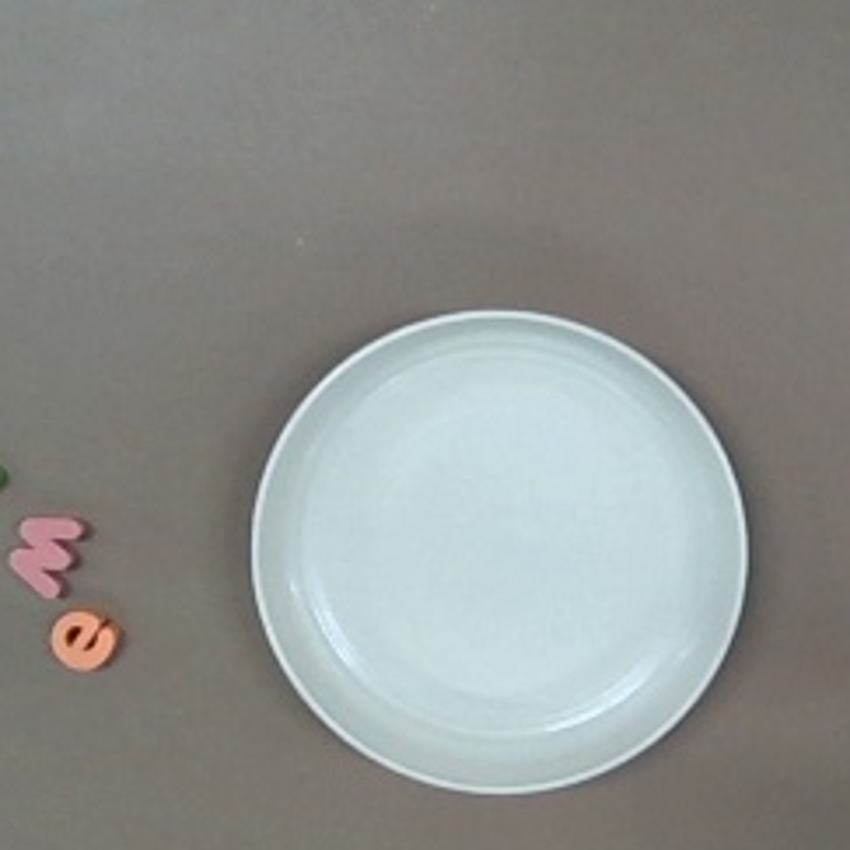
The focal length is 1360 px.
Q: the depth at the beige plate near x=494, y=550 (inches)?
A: About 22.2 inches from the camera.
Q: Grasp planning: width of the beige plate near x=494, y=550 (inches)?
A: That'd be about 7.9 inches.
